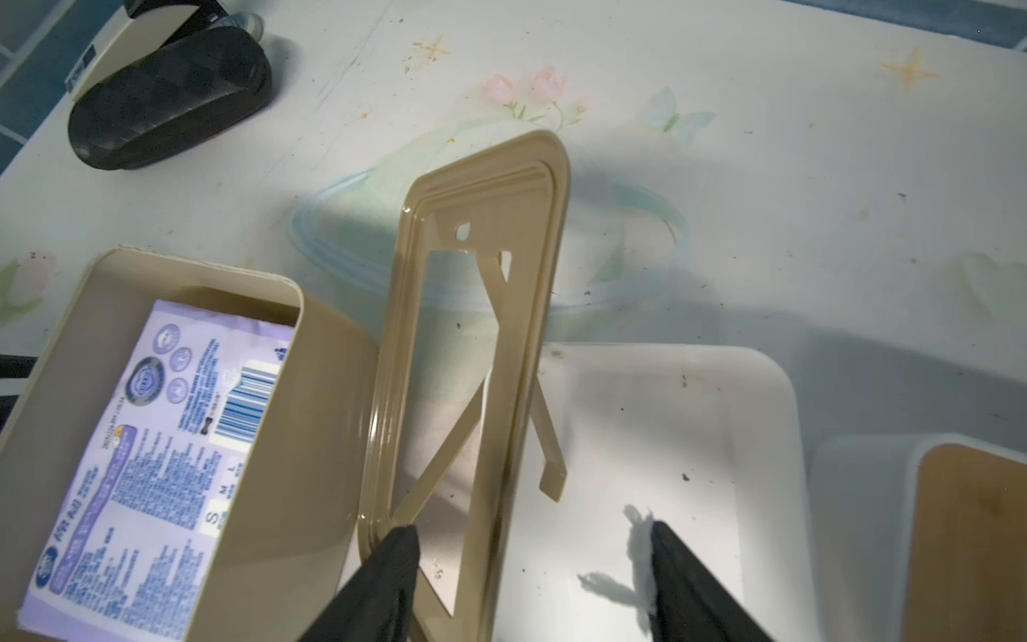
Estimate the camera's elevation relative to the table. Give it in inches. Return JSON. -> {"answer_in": 8.6}
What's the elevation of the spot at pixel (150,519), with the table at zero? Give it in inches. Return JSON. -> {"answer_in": 2.8}
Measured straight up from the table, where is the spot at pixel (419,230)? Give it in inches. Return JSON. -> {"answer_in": 2.9}
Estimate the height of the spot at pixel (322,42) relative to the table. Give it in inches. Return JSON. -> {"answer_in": 0.0}
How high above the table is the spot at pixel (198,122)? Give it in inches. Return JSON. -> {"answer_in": 0.6}
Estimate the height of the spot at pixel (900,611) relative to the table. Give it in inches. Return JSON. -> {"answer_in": 2.3}
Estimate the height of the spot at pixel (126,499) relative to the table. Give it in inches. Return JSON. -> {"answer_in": 2.8}
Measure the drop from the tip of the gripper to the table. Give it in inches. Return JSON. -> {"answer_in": 4.4}
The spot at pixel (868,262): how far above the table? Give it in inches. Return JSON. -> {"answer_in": 0.0}
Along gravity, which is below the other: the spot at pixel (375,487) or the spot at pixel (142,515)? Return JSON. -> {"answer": "spot at pixel (375,487)"}
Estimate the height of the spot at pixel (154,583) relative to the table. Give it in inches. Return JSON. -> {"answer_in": 2.8}
